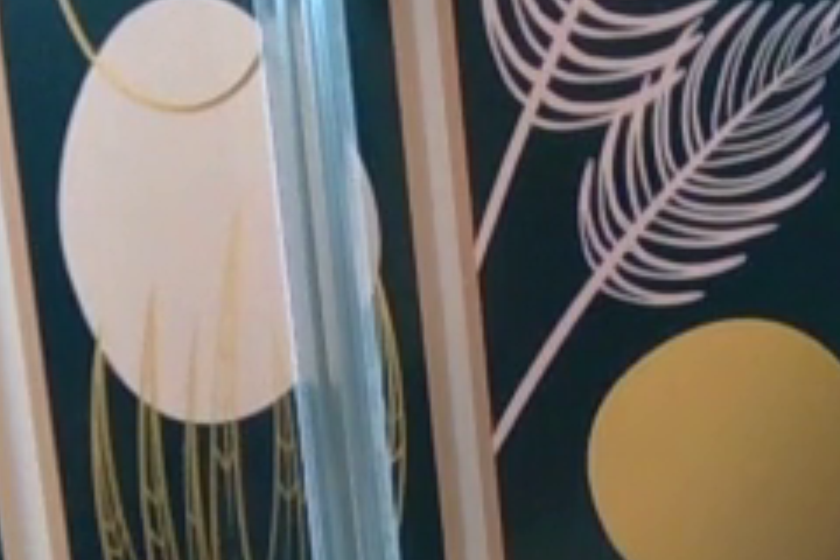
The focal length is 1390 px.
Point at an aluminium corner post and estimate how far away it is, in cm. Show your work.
Pixel: (316, 197)
Endpoints: (279, 204), (369, 194)
Apparent size = sqrt((369 - 279)**2 + (204 - 194)**2) = 91 px
True size ~ 5.8 cm
Distance = focal length * true size / apparent size = 1390 * 5.8 / 91 = 88.6 cm
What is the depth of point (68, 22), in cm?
72.4
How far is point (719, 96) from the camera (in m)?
0.751
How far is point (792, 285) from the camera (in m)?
0.750
